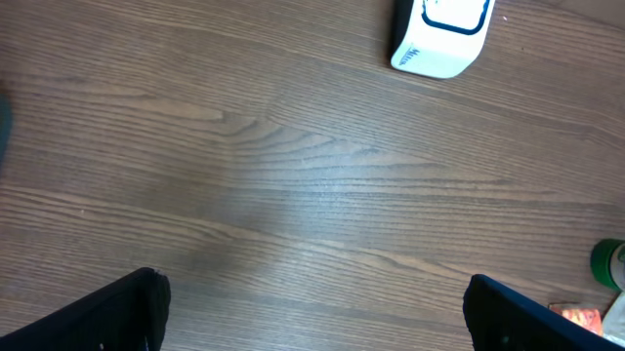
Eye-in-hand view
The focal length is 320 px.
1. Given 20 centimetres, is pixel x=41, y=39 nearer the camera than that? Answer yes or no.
No
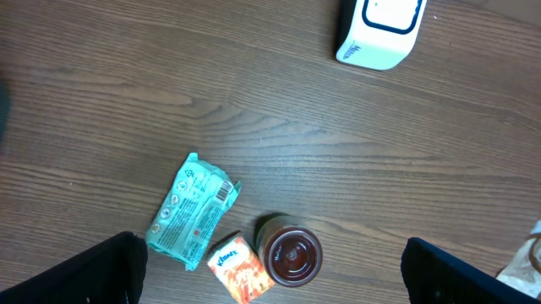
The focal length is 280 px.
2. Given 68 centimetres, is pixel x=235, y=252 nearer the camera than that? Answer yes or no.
Yes
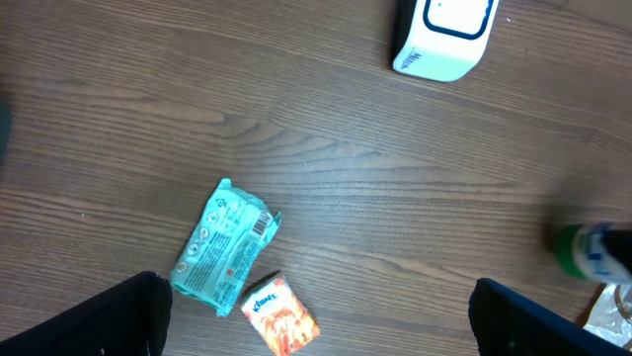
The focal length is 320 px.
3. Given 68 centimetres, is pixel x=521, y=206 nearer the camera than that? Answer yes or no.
Yes
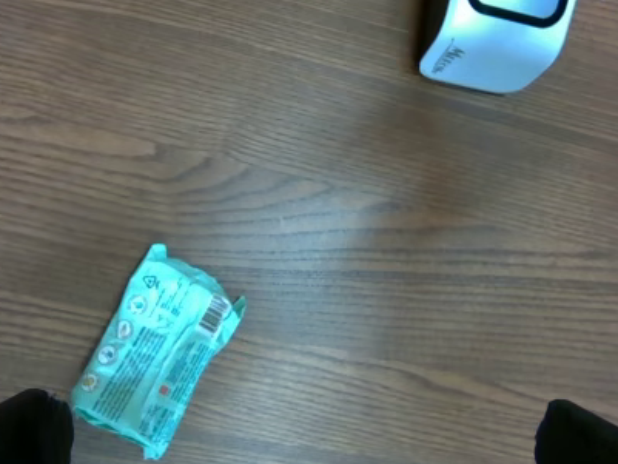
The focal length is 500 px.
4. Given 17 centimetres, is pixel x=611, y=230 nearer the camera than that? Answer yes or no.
No
